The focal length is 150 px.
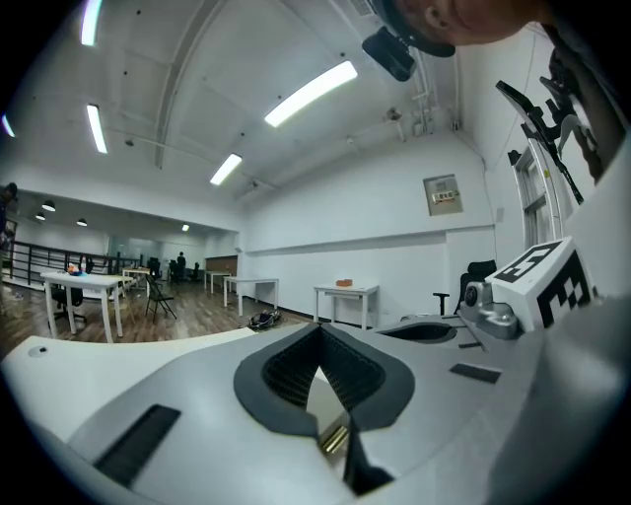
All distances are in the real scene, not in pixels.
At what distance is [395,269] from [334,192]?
66.46 inches

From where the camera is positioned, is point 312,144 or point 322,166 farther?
point 322,166

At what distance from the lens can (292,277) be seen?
3.17 metres

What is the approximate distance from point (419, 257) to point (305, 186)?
257.1cm

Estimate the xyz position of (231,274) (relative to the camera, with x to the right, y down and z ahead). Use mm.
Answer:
(-3040, 865, 4778)

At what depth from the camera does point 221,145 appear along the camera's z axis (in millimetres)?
2367

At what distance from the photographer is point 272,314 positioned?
251.5 cm

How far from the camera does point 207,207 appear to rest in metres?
3.59

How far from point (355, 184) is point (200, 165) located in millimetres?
3632

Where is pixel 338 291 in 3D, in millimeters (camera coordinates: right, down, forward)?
(264, 528, 1855)

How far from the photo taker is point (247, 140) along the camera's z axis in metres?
2.35

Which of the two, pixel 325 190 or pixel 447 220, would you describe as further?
pixel 325 190

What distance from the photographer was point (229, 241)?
199.44 inches

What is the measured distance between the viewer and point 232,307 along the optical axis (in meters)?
3.11

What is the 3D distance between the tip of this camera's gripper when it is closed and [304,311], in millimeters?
3042

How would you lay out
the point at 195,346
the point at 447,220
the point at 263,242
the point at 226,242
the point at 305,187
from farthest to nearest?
the point at 226,242 > the point at 263,242 > the point at 305,187 > the point at 447,220 > the point at 195,346

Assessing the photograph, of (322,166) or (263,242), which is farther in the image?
(263,242)

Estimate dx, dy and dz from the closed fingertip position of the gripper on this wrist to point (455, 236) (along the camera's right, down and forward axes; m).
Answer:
(1.763, -0.231, 1.402)

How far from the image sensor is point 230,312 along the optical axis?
2755 millimetres

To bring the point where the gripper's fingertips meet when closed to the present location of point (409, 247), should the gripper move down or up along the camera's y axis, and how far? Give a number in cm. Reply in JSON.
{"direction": "up", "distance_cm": 9.6}

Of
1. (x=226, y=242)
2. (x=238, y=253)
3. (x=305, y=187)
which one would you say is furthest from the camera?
(x=226, y=242)

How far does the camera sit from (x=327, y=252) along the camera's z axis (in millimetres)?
2704

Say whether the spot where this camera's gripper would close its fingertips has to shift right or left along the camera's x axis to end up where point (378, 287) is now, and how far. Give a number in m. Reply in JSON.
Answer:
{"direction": "right", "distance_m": 0.885}

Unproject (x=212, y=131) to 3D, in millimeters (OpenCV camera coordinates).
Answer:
(-1975, -2223, 2006)

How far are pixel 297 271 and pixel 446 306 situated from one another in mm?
2632

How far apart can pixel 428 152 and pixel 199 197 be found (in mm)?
5251

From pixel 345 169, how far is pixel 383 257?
5.668 ft
